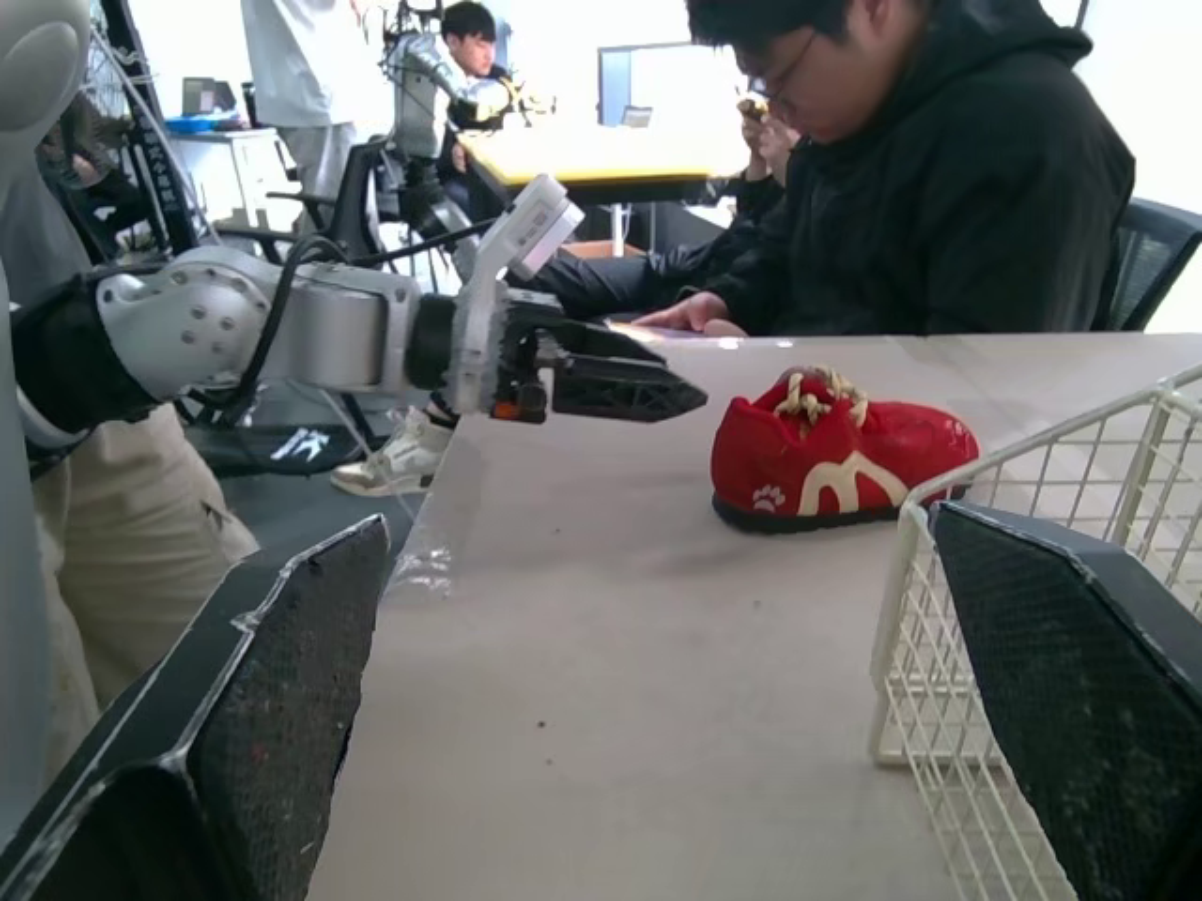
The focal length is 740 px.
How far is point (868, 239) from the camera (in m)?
0.805
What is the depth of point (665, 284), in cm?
127.2
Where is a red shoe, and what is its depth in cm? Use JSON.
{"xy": [812, 458], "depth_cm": 37.2}
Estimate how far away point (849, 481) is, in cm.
37.7
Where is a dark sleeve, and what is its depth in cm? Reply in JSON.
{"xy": [1020, 214], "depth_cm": 69.0}
